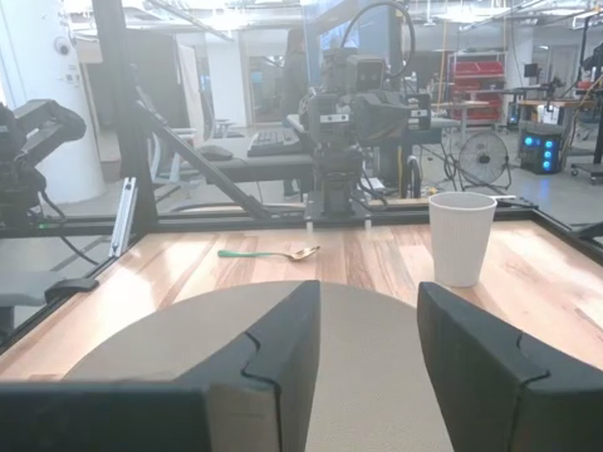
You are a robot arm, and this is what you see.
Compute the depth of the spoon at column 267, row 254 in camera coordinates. about 654 millimeters
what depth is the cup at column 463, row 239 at about 478 millimeters
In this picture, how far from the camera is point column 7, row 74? about 3470 millimeters
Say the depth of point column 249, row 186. about 1167 millimeters
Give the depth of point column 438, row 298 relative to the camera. about 92 millimeters
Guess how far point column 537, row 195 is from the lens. about 3831 millimeters
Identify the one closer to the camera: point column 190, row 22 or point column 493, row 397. point column 493, row 397
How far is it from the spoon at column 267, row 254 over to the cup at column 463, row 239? about 303 millimeters
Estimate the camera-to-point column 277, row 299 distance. about 509 millimeters
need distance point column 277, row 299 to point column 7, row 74 about 3994 millimeters
